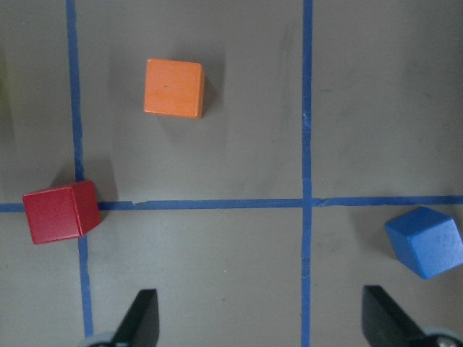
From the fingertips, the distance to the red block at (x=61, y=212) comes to 23.2 cm.
